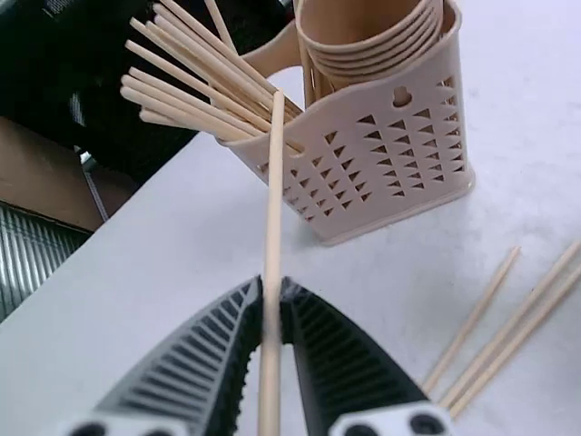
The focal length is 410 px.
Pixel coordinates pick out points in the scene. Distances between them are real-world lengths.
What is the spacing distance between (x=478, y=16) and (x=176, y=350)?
42.2cm

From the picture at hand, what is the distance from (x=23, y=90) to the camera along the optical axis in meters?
0.551

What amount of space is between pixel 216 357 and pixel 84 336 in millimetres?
419

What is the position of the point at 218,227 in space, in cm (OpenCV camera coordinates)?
(-7.6, 0.9, 42.6)

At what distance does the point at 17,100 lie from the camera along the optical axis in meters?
0.563

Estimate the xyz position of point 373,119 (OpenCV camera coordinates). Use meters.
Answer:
(0.048, -0.058, 0.240)

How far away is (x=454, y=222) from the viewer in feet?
1.047

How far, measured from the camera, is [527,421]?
24.9cm

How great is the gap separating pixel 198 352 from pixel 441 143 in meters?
0.227

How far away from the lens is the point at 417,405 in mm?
77

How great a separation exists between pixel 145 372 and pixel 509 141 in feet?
1.076

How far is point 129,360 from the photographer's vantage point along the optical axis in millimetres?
406

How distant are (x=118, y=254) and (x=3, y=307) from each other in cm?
50.7

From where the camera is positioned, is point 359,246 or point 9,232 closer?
point 359,246

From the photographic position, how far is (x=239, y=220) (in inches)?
16.40

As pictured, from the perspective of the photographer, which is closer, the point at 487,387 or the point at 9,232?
the point at 487,387

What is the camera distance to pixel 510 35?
366 millimetres

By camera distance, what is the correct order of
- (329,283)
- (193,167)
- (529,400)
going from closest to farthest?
(529,400) < (329,283) < (193,167)

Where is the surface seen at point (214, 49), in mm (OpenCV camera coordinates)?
(-46, -101, 245)

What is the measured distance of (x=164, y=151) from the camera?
0.762 m

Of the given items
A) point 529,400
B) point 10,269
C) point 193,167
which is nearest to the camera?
point 529,400

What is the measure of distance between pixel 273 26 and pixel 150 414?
2.464ft

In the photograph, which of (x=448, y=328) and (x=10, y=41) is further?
(x=10, y=41)
